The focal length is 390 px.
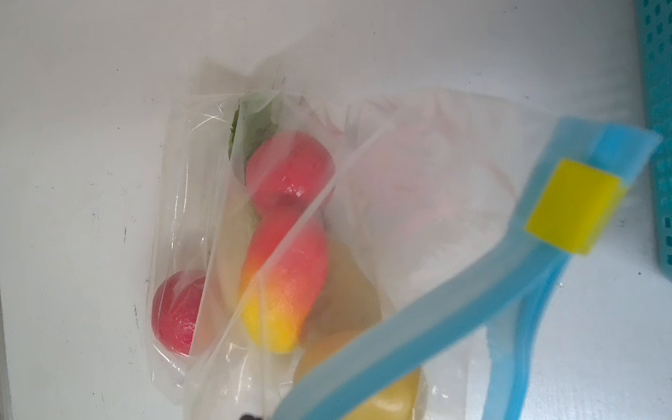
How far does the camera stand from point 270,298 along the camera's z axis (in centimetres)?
21.0

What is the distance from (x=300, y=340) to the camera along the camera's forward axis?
216 mm

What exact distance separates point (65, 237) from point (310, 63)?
0.875ft

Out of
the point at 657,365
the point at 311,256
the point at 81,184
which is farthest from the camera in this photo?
the point at 81,184

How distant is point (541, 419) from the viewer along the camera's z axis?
29.4 cm

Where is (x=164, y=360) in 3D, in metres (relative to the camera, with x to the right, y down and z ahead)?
(-0.150, 0.123, 0.312)

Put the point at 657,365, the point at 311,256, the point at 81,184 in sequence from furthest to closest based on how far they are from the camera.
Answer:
the point at 81,184, the point at 657,365, the point at 311,256

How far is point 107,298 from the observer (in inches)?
12.46

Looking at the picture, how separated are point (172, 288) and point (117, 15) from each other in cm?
24.1

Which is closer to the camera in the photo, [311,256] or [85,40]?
[311,256]

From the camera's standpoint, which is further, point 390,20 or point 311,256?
point 390,20

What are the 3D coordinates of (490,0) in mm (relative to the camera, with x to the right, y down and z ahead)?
(107, -140, 304)

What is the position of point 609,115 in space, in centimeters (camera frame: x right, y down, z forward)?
(17.8, -5.9, 29.7)

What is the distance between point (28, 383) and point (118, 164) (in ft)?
0.720

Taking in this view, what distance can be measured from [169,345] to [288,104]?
7.70 inches

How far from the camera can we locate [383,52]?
1.010ft

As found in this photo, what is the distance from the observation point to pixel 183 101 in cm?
31.6

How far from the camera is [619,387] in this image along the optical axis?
29.3 centimetres

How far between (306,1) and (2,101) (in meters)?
0.309

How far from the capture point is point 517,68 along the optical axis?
30.2cm

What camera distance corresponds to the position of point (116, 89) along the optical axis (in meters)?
0.321

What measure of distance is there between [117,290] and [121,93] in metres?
0.167
